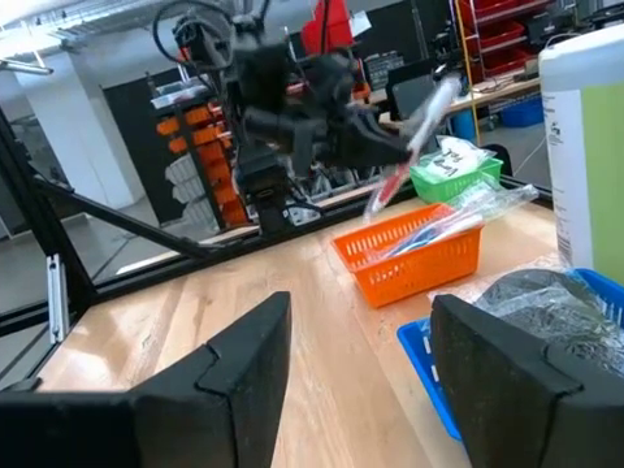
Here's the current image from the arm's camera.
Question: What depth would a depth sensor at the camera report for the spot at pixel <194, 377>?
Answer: 0.062 m

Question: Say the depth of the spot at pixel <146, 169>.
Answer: 3.493 m

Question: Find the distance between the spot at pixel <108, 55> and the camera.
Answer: 4.415 m

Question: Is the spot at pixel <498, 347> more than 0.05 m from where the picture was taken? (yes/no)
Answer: Yes

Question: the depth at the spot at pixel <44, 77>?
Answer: 4.390 m

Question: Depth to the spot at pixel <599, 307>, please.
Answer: 0.271 m

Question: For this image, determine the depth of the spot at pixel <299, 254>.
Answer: 0.681 m

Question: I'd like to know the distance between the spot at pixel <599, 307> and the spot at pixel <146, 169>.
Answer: 3.626 m

